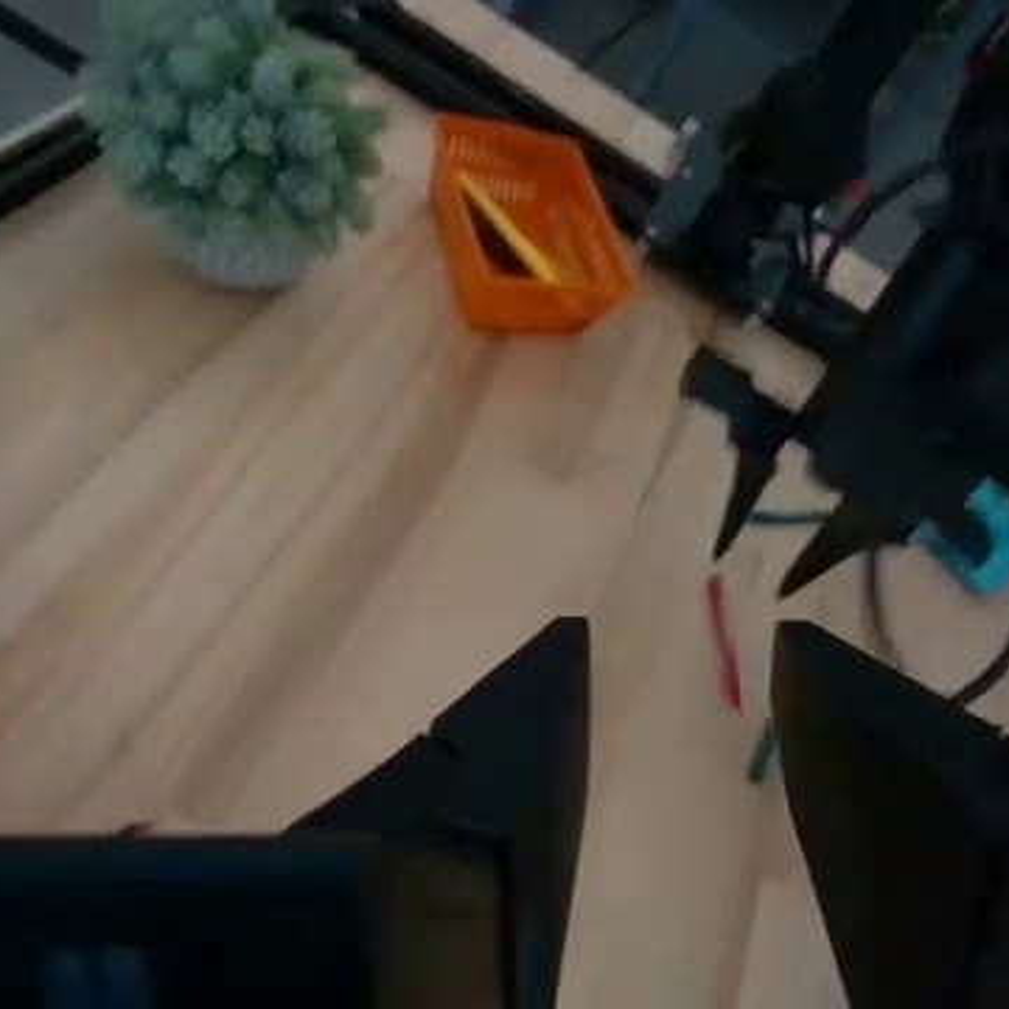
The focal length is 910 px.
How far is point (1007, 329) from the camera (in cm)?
36.2
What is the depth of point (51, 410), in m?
0.44
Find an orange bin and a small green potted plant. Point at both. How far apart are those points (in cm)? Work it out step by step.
Orange bin: pixel (522, 163), depth: about 66.1 cm
Small green potted plant: pixel (234, 130), depth: about 43.4 cm
Offset across the image: about 13.7 cm
Depth offset = 66.1 - 43.4 = 22.7 cm
Straight-line distance = sqrt(offset across the image^2 + depth offset^2) = sqrt(13.7^2 + 22.7^2) = 26.5 cm
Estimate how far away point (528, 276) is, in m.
0.64
